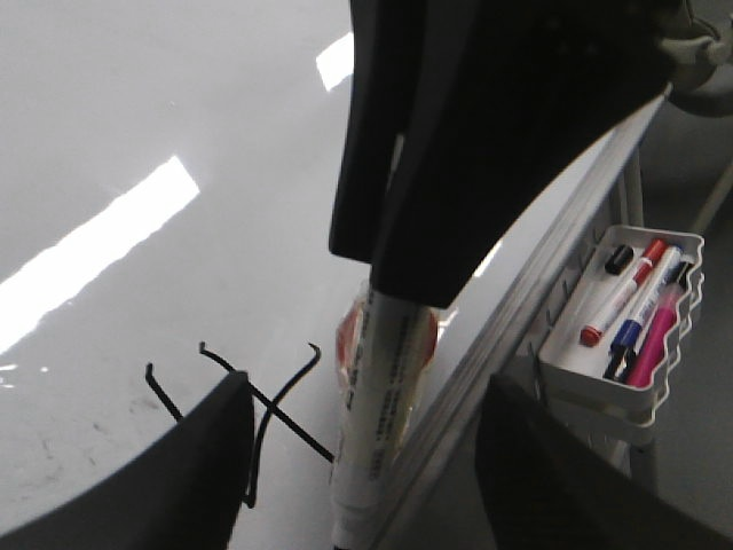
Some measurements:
Which is the closer of the two, the marker located at 378,424 or the white tray located at 573,367?
=> Looks like the marker.
Find the distance between the point at 61,519 and the camera.
=> 2.6 inches from the camera.
Let me check the distance from the point at 61,519 to the point at 300,407.
=> It's about 7.1 inches.
So is the point at 300,407 further from the camera than 14 inches, would you say?
=> no
Is the point at 58,422 nearer to the camera than the point at 158,148, or the other way round?
=> Going with the point at 58,422.
I need to know: is the point at 573,50 over 5.5 inches from the camera?
=> no
Tell me how far into the scene the point at 280,415 sits, measured from the camera.
=> Estimated at 9.3 inches.
